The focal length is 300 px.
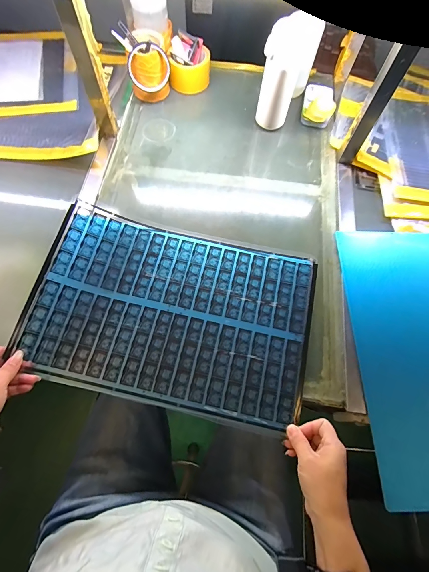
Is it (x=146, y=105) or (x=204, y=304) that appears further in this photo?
(x=146, y=105)

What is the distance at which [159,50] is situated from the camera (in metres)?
0.591

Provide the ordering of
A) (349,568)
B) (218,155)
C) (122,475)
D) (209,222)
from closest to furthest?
(349,568)
(122,475)
(209,222)
(218,155)

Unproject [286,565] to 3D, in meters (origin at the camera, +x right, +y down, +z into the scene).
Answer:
(0.083, 0.321, 0.340)

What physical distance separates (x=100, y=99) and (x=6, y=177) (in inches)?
11.00

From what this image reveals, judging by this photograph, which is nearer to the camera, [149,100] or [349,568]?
[349,568]

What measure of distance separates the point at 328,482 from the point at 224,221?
43.7 cm

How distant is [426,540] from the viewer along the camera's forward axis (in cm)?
107.5

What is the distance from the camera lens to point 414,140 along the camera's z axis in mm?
647

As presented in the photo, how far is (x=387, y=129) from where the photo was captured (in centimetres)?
65.5

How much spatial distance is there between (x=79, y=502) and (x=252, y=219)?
1.798 feet

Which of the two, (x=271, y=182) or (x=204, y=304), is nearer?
(x=204, y=304)

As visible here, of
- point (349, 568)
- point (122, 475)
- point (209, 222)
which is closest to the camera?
point (349, 568)

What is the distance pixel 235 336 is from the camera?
483 mm

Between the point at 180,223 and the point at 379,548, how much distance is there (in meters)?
1.516

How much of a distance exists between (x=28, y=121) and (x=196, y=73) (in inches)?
15.16

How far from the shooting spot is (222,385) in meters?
0.456

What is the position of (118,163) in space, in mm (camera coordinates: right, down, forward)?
(-201, -257, 616)

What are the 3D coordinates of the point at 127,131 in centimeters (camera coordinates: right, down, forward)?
(-18.9, -33.8, 64.3)

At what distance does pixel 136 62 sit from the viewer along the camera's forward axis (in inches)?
23.44

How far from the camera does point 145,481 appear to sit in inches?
19.17

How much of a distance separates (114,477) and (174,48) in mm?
850

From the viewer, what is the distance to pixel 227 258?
53.4 cm
